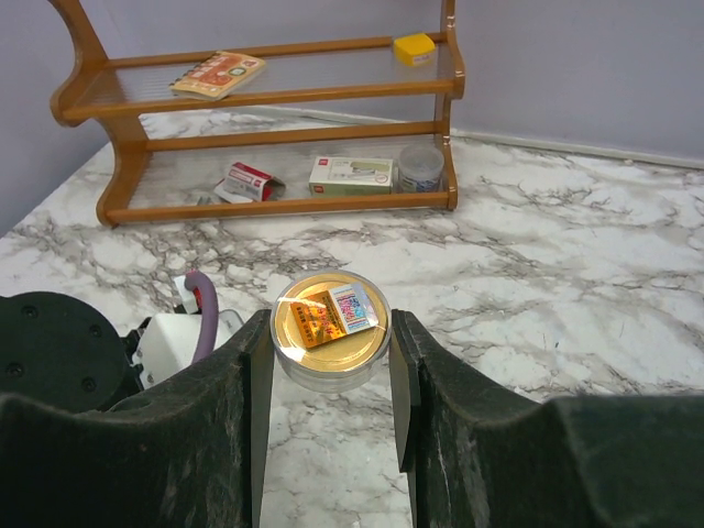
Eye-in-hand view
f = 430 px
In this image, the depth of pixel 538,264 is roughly 0.514 m.
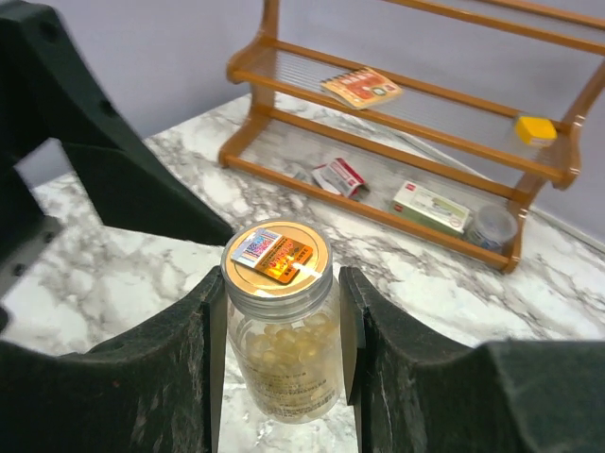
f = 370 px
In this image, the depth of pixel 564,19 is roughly 0.450 m.
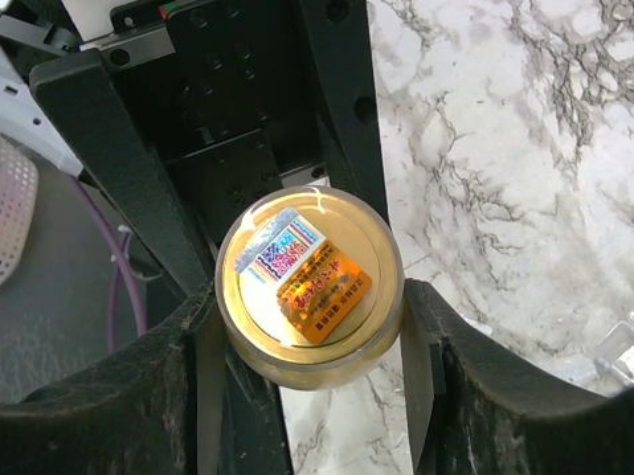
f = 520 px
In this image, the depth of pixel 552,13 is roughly 0.446 m.
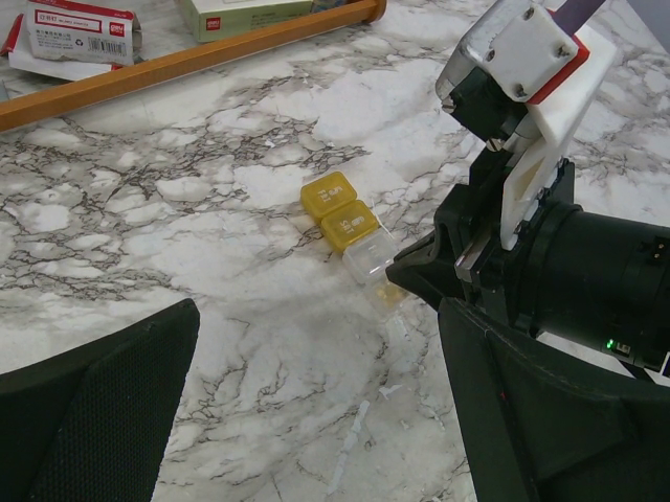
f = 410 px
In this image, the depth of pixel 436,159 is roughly 0.396 m.
